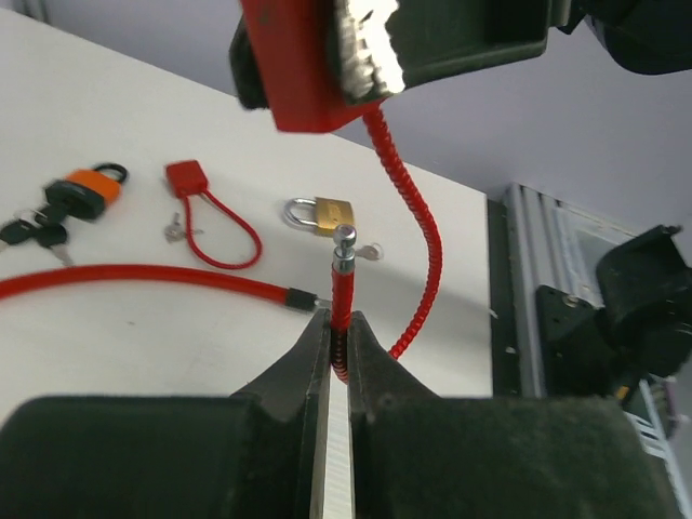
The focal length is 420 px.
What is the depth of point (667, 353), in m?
0.299
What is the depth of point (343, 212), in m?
0.443
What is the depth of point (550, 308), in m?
0.444
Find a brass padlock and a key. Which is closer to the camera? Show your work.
Brass padlock: at (330, 213), depth ≈ 43.7 cm
Key: at (51, 237), depth ≈ 33.4 cm
Depths: 33.4 < 43.7
Closer to the camera: key
